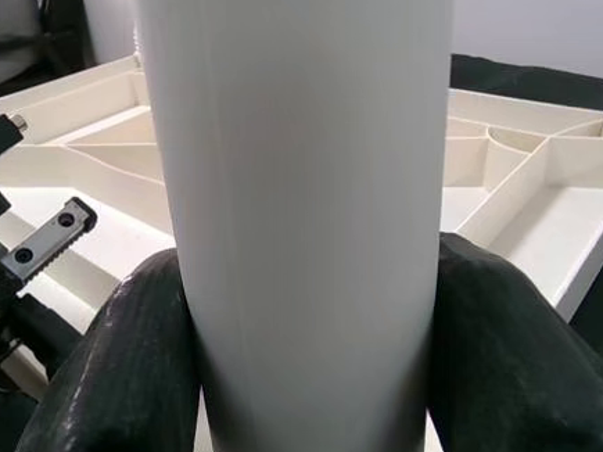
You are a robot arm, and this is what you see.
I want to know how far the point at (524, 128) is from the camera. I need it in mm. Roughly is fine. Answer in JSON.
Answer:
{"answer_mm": 398}
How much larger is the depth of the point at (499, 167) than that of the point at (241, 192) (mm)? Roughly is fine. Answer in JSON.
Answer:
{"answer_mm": 309}
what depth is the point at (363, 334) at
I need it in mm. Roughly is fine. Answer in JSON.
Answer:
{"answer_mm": 67}
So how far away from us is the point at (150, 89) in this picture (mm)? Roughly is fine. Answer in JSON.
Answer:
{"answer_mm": 63}
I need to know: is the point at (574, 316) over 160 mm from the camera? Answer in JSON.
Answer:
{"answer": true}
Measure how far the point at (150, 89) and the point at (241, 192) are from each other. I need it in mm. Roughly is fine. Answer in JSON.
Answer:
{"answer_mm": 17}
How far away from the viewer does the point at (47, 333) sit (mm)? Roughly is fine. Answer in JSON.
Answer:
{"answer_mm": 201}
